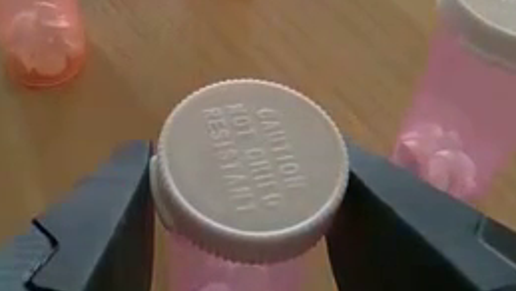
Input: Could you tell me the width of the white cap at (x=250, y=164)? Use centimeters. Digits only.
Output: 2.6
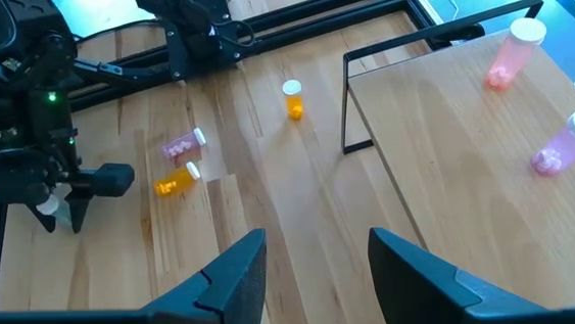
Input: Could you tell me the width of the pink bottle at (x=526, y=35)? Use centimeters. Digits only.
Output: 2.5
